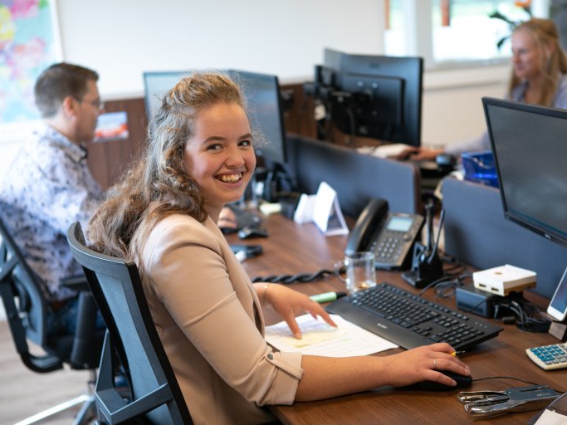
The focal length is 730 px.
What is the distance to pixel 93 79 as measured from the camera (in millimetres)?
2860

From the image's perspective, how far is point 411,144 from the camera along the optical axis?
116 inches

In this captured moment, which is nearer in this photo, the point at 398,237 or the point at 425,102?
the point at 398,237

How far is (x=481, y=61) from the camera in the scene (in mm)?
5237

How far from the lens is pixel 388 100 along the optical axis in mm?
2972

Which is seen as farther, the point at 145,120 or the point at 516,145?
the point at 145,120

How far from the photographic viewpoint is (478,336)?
1.53 m

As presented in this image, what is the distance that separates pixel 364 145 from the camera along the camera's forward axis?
12.0ft

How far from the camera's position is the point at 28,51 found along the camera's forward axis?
13.0 ft

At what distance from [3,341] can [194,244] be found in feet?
9.33

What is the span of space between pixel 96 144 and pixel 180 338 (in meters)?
2.27

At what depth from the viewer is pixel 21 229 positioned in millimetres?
2553

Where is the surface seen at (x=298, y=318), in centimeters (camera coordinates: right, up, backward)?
(4, -26, -178)

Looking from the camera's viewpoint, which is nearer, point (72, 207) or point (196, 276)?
point (196, 276)

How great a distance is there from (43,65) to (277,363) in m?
3.19

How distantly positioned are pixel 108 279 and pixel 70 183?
1386 millimetres

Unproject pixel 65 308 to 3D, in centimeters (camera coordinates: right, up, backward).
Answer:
(-74, -32, -248)

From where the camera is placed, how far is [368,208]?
2.27 meters

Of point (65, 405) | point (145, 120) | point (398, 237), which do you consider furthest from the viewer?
point (145, 120)

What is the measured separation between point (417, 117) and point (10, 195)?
153cm

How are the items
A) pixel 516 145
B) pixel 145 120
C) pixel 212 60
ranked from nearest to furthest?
pixel 516 145 → pixel 145 120 → pixel 212 60

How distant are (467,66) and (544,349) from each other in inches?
158

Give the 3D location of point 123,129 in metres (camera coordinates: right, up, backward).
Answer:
(-0.76, 0.39, -3.50)
